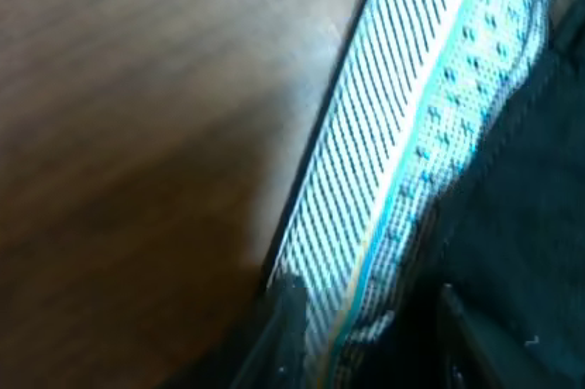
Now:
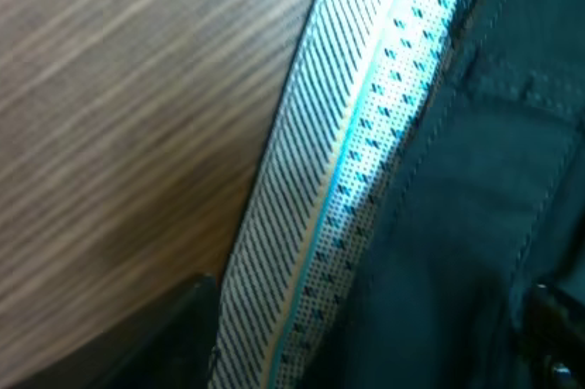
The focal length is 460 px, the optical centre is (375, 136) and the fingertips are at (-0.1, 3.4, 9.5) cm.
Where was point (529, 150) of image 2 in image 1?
out of view
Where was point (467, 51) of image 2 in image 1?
[578, 14]
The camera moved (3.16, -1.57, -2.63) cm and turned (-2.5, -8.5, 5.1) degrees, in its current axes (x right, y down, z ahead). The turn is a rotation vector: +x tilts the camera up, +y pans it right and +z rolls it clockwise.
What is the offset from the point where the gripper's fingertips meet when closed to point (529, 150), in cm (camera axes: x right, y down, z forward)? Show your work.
Match in image 1: out of view, so can't triangulate
Depth by eye ≈ 12.7 cm
Right of the camera = (x − centre x) × depth ÷ focal length = (529 − 375) × 12.7 ÷ 460 = 4.3 cm
Down from the camera = (y − centre y) × depth ÷ focal length = (150 − 136) × 12.7 ÷ 460 = 0.4 cm
Offset = (right, down, depth) − fingertips = (4.3, 0.4, 12.7) − (-0.1, 3.4, 9.5) = (4.4, -3.0, 3.2) cm
Between the fingers? no
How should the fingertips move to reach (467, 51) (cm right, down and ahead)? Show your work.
Match in image 1: (578, 14)
Lens distortion: small
With the camera's turn undone = (578, 14) rotated by (2.5, 8.5, -5.1) degrees = (655, -41)
Parallax in x = 655 − 467 = 188 px
Pixels from centre = 655 − 375 = 280 px
Depth = (focal length × move right − pixels from centre × move ahead) ÷ parallax = (460 × 3.16 − 280 × (-2.63)) ÷ 188 = (1453.6 − (-736.4)) ÷ 188 = 2190 ÷ 188 = 11.6 cm
Right of the camera = (x − centre x) × depth ÷ focal length = (467 − 375) × 11.6 ÷ 460 = 2.3 cm
Down from the camera = (y − centre y) × depth ÷ focal length = (51 − 136) × 11.6 ÷ 460 = -2.1 cm
Offset = (right, down, depth) − fingertips = (2.3, -2.1, 11.6) − (-0.1, 3.4, 9.5) = (2.4, -5.5, 2.1) cm
Between the fingers? no
